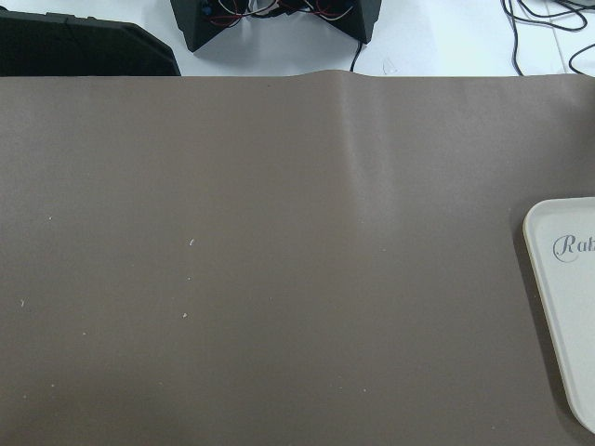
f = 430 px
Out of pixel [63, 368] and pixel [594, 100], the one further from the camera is pixel [594, 100].
